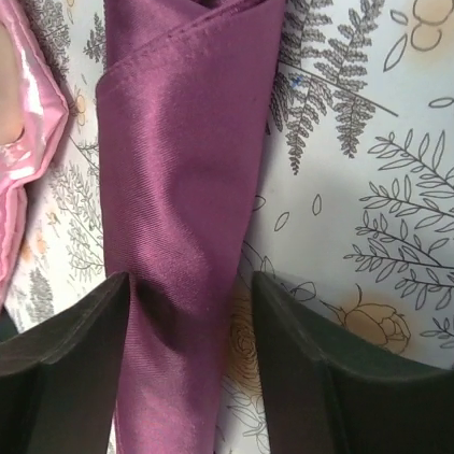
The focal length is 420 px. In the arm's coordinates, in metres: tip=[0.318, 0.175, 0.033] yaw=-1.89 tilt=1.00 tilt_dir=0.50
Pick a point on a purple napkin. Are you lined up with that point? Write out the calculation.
Purple napkin: pixel (192, 31)
Where the gripper would land if lowered straight down: (190, 281)
Offset right in the picture ≈ 0.015 m
Offset up in the picture ≈ 0.078 m
Picture right, in the arm's axes = (cos(yaw), sin(yaw)) = (cos(-1.89), sin(-1.89)) = (-0.314, -0.949)
Picture up, in the arm's axes = (-sin(yaw), cos(yaw)) = (0.949, -0.314)
Move = offset right × picture right + offset up × picture up = 0.015 × (-0.314, -0.949) + 0.078 × (0.949, -0.314) = (0.069, -0.039) m
Goal = tip + move = (0.318, 0.175) + (0.069, -0.039) = (0.387, 0.136) m
Distance to move = √(0.069² + (-0.039)²) = 0.079 m
Lined up (within 0.02 m)? 0.079 ≥ 0.02, so no
